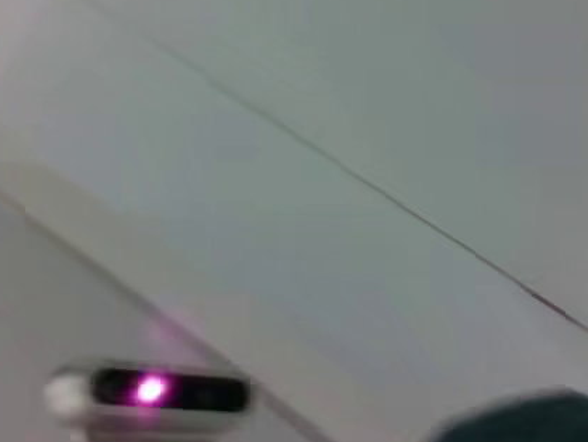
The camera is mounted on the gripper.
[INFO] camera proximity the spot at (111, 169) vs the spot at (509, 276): the spot at (509, 276)
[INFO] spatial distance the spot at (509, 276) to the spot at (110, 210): 54.6 centimetres
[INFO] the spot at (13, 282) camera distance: 129.2 centimetres
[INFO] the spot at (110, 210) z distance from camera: 101.4 centimetres
